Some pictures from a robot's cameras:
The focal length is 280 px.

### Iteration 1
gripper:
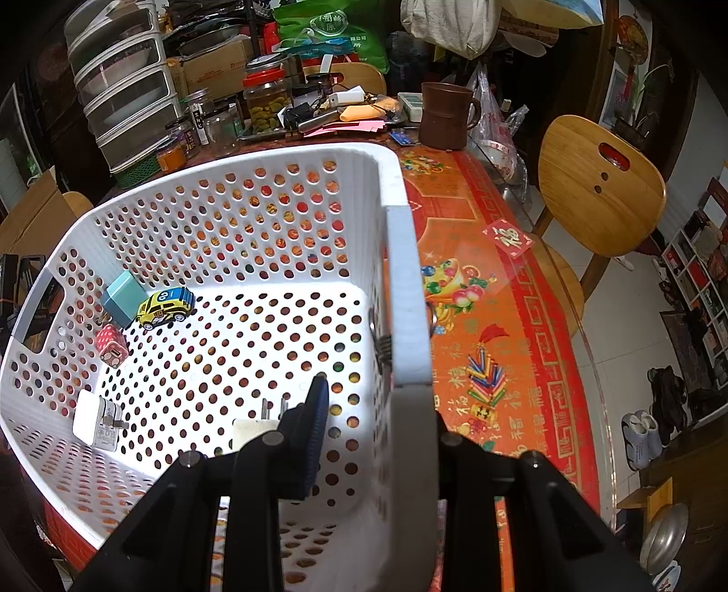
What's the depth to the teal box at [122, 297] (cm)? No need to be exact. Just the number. 20

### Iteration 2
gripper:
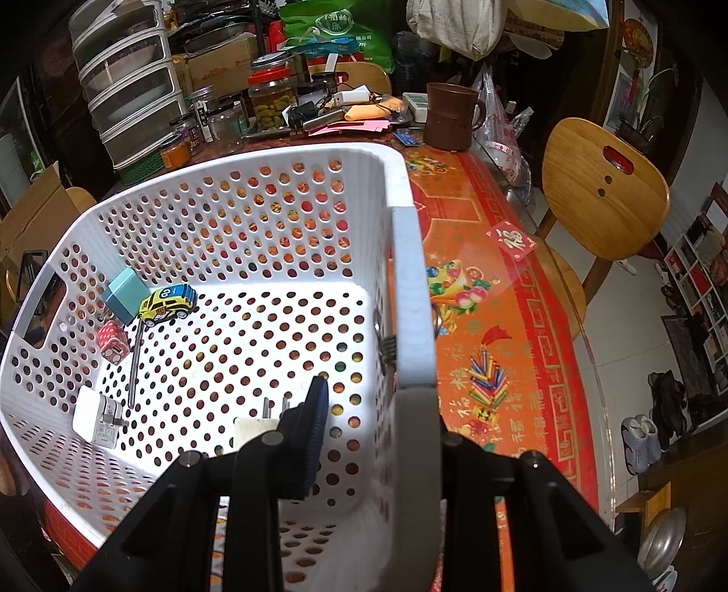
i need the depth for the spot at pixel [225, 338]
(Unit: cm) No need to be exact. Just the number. 21
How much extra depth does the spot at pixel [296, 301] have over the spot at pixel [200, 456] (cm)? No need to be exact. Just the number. 16
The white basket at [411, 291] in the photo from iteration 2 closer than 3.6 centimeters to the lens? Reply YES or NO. NO
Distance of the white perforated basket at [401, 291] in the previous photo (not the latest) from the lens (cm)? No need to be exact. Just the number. 8
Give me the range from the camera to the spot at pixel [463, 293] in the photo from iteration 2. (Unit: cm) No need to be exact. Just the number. 24
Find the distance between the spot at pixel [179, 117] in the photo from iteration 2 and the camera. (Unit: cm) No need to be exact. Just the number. 41
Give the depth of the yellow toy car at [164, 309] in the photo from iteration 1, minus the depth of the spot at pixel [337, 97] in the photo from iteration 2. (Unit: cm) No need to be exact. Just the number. -22
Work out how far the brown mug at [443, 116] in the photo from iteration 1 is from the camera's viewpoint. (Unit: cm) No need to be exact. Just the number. 36
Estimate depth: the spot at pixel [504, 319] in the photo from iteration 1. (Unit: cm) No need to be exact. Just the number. 22
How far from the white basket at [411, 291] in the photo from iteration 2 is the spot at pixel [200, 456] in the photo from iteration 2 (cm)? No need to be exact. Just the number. 8
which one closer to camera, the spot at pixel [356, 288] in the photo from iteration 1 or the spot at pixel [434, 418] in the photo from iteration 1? spot at pixel [434, 418] in the photo from iteration 1
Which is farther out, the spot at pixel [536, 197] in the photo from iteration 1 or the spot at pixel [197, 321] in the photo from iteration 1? spot at pixel [536, 197] in the photo from iteration 1
